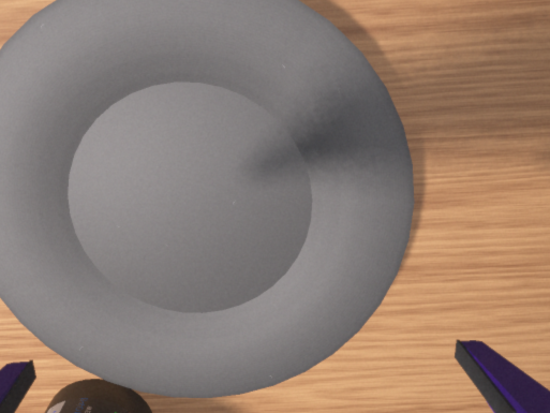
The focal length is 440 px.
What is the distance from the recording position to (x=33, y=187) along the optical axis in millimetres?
207

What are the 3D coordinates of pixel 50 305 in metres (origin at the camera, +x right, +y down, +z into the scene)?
(-0.116, 0.051, 0.225)

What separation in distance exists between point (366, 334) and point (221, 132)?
13.8 cm

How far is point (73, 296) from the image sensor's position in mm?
227

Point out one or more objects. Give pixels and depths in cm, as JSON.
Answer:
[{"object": "plate", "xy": [186, 181], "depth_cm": 21.5}]

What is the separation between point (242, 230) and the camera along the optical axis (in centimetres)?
22.5

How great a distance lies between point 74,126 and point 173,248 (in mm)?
76

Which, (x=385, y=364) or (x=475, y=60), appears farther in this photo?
(x=385, y=364)

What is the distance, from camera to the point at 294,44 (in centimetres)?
18.7

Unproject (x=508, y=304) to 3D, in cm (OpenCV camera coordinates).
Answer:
(12.6, 5.3, 25.0)

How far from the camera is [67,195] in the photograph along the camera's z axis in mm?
214

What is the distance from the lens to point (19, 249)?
0.702ft

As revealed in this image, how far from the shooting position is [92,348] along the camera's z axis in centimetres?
23.3

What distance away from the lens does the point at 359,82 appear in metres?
0.191

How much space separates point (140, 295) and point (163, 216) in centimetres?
4.8

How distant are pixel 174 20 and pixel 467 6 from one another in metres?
0.128
